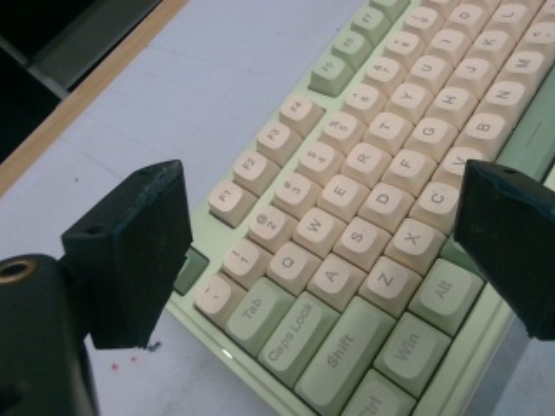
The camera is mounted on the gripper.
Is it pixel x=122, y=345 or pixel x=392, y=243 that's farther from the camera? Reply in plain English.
I'd go with pixel x=392, y=243.
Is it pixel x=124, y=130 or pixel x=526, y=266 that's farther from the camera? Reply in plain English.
I'd go with pixel x=124, y=130.
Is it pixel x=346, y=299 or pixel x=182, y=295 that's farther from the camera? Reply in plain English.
I'd go with pixel x=182, y=295.
